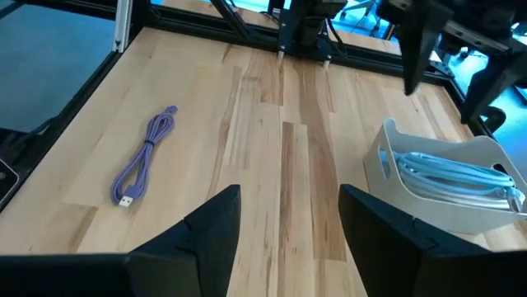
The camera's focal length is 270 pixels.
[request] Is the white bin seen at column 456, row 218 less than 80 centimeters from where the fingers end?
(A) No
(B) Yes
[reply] (B) Yes
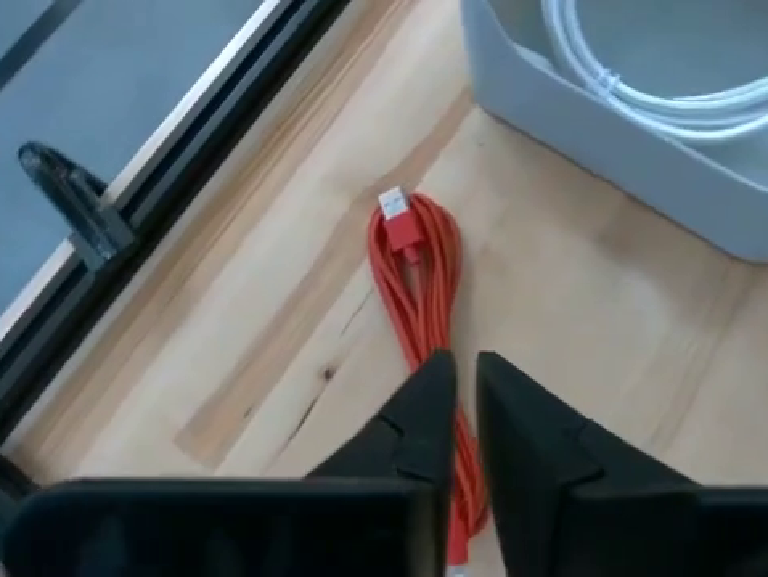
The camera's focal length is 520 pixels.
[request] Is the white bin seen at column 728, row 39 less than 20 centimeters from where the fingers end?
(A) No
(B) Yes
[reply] (A) No
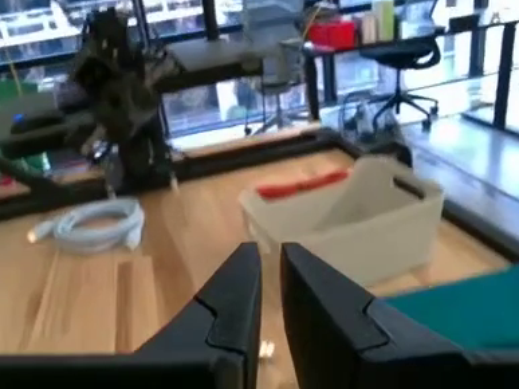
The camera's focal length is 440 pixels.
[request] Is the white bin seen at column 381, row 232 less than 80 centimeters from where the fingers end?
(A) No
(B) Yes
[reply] (B) Yes
